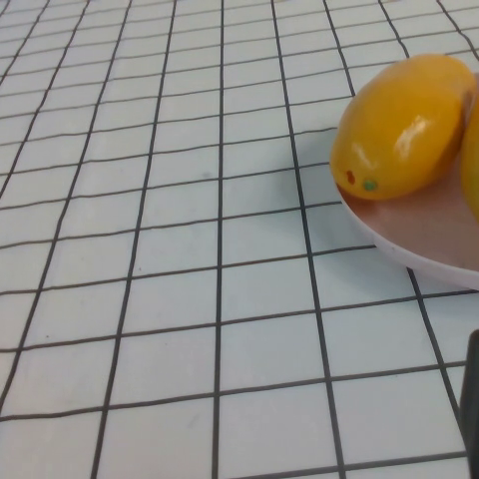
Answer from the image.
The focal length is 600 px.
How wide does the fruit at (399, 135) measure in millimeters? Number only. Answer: 62
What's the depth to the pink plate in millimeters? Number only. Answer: 317
